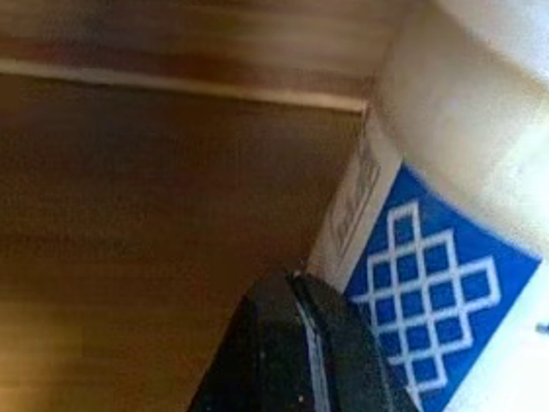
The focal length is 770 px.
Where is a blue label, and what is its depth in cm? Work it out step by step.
Pixel: (436, 282)
Endpoints: (360, 256), (486, 340)
Size in the image = sqrt((486 - 360)**2 + (340 - 256)**2) = 151 px
Real size ~ 1.9 cm
Depth = focal length * real size / size in the image = 770 * 1.9 / 151 = 9.7 cm
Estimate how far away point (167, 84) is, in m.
0.26
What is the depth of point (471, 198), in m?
0.09
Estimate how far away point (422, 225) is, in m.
0.10
